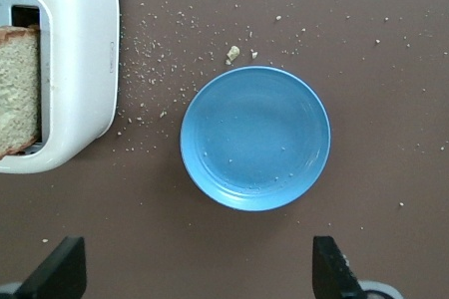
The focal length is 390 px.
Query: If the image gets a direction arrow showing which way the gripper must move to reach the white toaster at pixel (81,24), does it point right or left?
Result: left
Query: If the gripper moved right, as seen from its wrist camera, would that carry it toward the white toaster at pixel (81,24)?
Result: no
